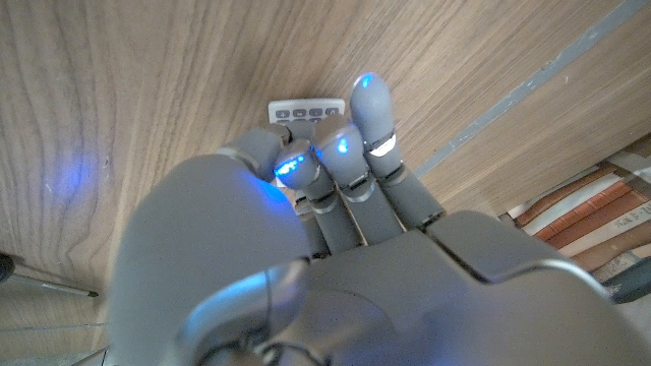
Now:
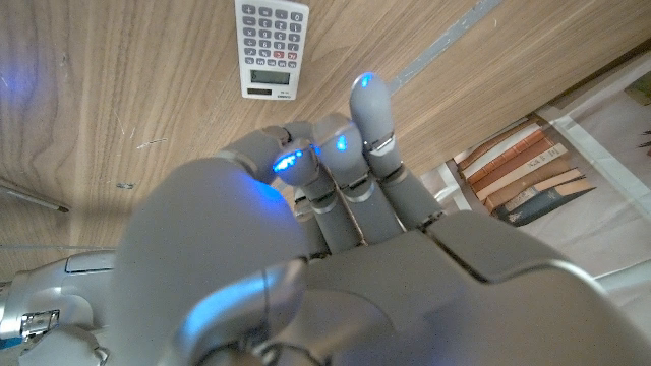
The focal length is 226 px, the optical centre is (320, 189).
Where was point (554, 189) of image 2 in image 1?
out of view
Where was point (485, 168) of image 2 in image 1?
[553, 225]
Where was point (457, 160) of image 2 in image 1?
[512, 214]
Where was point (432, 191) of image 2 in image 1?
hidden
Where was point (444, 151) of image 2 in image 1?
[496, 207]
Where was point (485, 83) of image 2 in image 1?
[550, 138]
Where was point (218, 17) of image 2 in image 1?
[262, 109]
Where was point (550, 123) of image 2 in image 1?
[635, 174]
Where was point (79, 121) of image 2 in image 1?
[116, 214]
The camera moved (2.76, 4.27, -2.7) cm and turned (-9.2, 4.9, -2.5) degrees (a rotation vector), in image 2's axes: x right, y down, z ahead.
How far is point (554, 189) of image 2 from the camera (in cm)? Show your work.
Same point in image 1: out of view, so can't triangulate
Estimated depth: about 33.3 cm
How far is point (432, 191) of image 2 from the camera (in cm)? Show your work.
Same point in image 1: hidden, so can't triangulate
Estimated depth: about 47.7 cm
